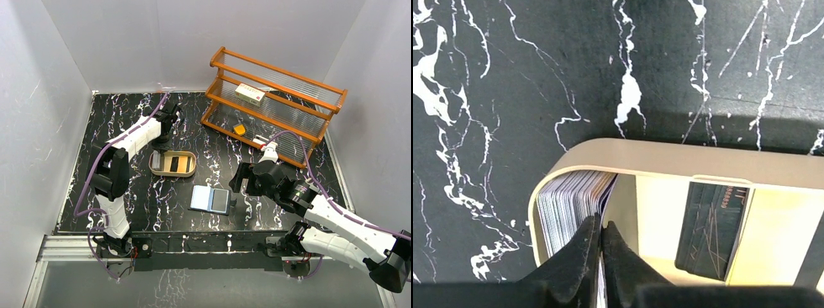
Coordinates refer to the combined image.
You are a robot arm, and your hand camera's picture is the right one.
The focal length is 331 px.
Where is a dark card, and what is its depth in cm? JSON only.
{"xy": [712, 231], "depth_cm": 19.8}
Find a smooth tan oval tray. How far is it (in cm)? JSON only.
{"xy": [678, 151], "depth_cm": 16.6}
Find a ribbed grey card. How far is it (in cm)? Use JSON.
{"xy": [569, 210], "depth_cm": 14.9}
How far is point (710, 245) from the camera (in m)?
0.203
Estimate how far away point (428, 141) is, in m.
0.222
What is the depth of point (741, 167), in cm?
15.0
